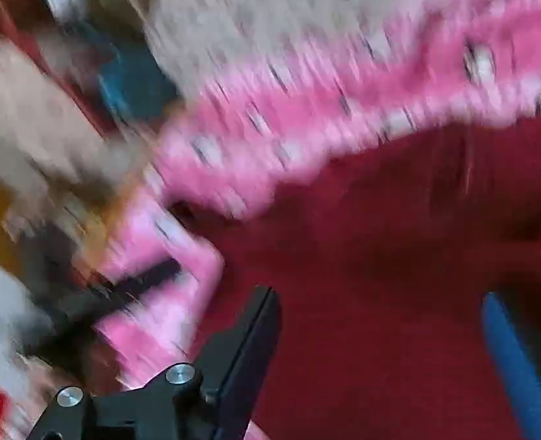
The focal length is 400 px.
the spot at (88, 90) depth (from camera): 1038 millimeters
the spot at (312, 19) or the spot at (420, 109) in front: the spot at (420, 109)
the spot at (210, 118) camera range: 689 millimeters
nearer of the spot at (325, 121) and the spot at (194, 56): the spot at (325, 121)
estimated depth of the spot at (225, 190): 633 millimeters
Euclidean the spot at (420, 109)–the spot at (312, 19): 212 millimeters
